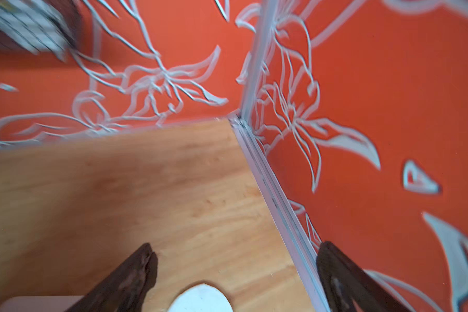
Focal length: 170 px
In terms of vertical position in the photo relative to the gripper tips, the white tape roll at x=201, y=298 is further down.
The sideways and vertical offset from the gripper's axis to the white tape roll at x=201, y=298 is 66 millimetres left and 269 millimetres down.
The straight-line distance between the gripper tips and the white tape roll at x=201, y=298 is 297 millimetres.
